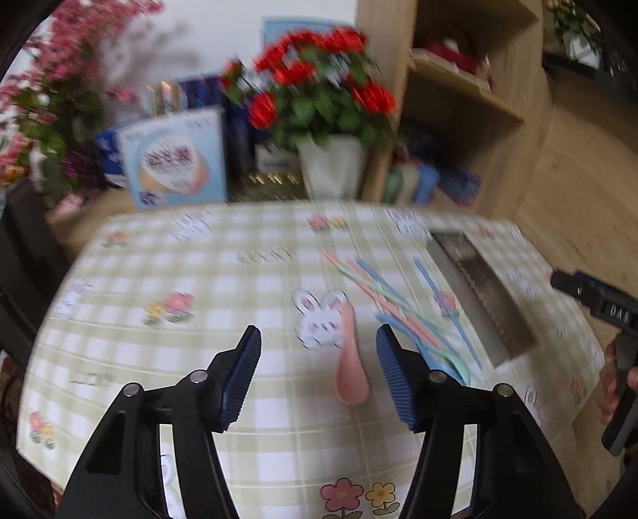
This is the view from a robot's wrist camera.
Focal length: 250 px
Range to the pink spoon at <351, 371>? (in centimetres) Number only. 26.1
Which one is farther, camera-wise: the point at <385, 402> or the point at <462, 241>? point at <462, 241>
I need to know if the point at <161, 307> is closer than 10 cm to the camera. No
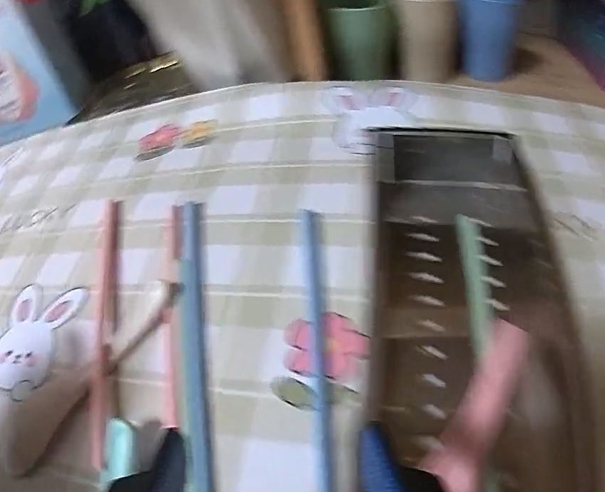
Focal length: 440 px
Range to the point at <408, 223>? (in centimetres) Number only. 27.1
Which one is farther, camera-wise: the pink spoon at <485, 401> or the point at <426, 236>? point at <426, 236>
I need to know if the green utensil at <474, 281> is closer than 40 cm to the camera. Yes
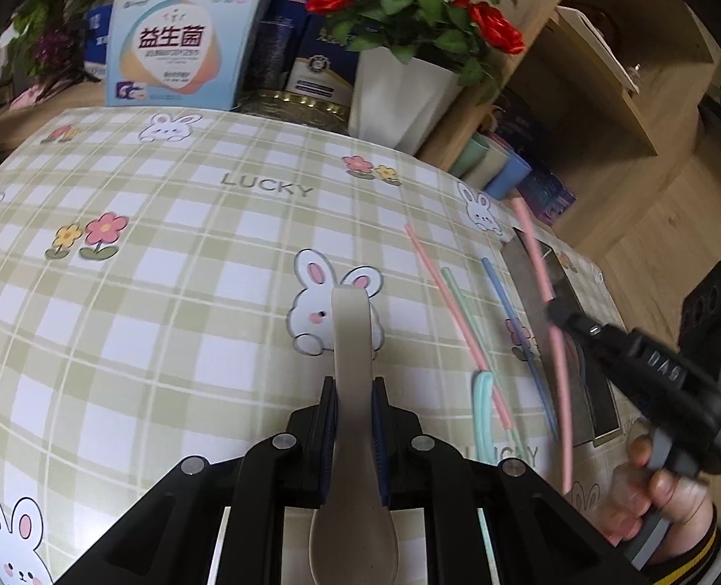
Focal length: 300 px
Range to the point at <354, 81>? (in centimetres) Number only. 53.5
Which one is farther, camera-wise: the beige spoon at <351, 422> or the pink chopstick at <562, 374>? pink chopstick
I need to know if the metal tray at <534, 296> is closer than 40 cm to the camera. Yes
